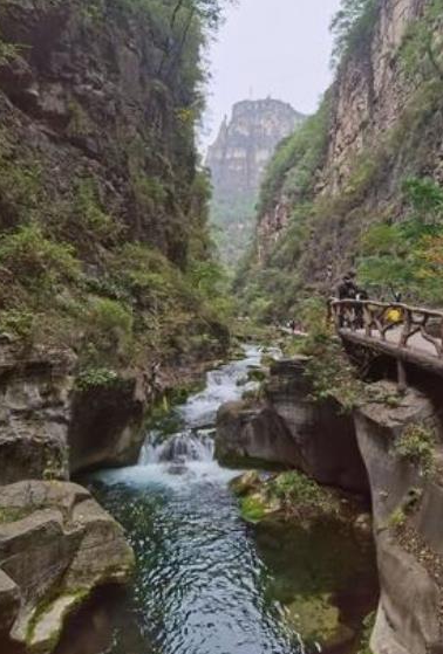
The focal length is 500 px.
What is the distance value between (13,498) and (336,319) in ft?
34.3

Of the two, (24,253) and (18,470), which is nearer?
(18,470)

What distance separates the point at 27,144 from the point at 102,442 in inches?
388

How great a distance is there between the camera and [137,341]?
55.1 ft

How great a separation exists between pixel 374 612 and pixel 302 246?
134 ft

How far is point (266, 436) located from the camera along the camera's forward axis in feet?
44.0

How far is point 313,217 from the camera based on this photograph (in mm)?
45437

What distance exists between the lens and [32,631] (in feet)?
20.8

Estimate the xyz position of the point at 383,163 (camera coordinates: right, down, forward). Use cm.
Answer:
(1124, -1138, 3430)

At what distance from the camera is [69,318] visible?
40.5 ft

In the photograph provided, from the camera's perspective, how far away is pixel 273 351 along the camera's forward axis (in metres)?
26.9

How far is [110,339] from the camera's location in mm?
13368

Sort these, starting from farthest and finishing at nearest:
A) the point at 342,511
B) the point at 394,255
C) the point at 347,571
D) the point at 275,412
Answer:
the point at 394,255 → the point at 275,412 → the point at 342,511 → the point at 347,571

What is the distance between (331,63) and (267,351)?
43.2 metres

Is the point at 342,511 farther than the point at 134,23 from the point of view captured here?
No

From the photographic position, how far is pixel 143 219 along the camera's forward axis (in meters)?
21.6

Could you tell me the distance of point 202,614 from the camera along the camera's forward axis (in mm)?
7677

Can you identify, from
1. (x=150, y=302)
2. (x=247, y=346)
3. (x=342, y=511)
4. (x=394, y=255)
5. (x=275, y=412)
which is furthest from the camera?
(x=247, y=346)

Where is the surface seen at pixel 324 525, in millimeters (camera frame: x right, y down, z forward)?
(2039, 3946, 10150)

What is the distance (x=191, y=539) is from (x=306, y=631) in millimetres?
3140

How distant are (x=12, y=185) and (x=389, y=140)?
2749 centimetres

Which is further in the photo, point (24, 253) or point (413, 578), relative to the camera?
point (24, 253)

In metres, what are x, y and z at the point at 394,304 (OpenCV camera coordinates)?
(3.64, -0.48, 10.54)
